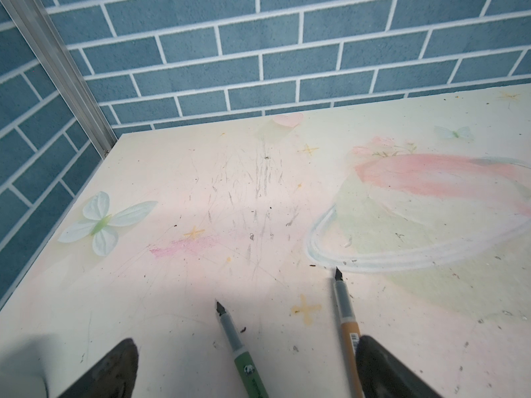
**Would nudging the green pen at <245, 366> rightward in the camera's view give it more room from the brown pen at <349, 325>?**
no

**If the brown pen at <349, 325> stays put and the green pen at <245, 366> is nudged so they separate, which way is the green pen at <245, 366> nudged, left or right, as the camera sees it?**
left

